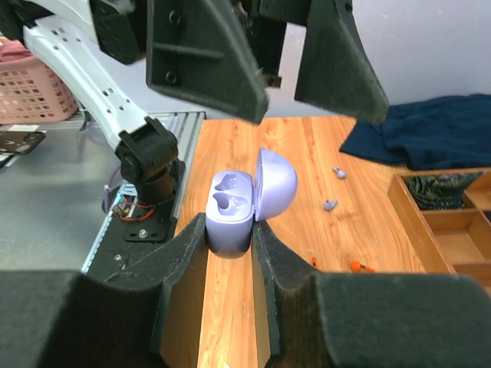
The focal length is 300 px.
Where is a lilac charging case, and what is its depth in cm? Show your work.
Position in the image: (241, 201)
Edges: (208, 237), (283, 158)
Size in pixels = √((283 - 208)² + (237 - 158)²) = 109 px
True size ≈ 4.6 cm
Depth = focal length × true size / size in pixels = 300 × 4.6 / 109 = 12.7 cm
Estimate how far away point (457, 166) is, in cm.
50.7
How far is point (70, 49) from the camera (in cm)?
41.1
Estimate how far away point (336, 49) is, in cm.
18.2
